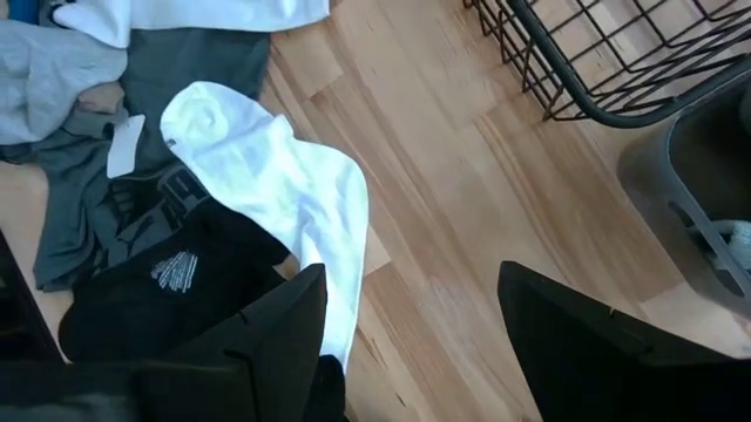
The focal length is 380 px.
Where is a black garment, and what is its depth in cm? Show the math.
Position in the image: (176, 281)
Opposite edges: (68, 355), (261, 230)
Span in pixels = √((261 − 68)² + (355 − 230)²) = 230 px
Physical span ≈ 17.7 cm
Distance from the camera = focal length × physical span ÷ span in pixels = 380 × 17.7 ÷ 230 = 29.2 cm
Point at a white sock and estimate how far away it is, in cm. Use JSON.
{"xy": [276, 176], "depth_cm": 27.3}
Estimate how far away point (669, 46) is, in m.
0.254
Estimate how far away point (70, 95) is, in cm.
29.6
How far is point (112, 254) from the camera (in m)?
0.288
